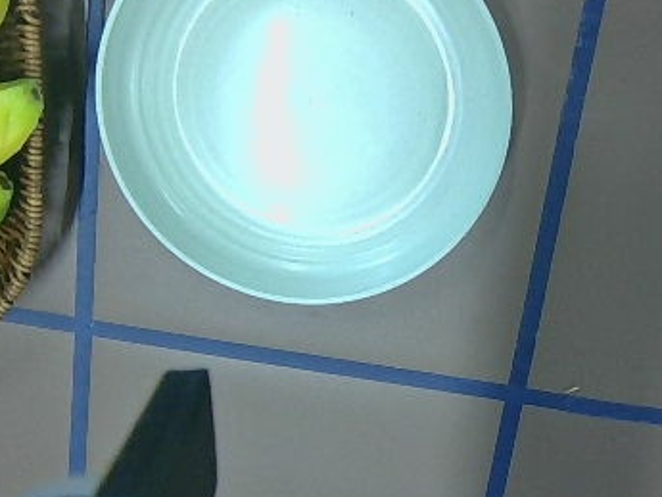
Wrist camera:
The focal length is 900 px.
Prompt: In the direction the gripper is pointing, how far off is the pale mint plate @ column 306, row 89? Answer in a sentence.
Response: Looking down the gripper's axis, the fingertips are behind the pale mint plate by 29 cm.

